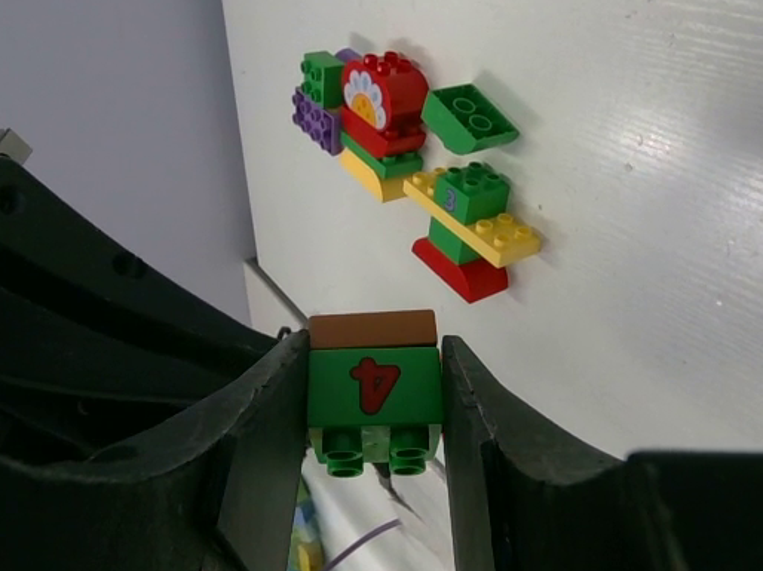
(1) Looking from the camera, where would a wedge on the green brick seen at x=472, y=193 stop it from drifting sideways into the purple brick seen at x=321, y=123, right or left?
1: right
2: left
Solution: 2
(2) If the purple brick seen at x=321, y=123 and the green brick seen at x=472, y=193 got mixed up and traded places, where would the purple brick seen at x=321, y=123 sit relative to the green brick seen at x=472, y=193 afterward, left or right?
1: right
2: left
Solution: 1
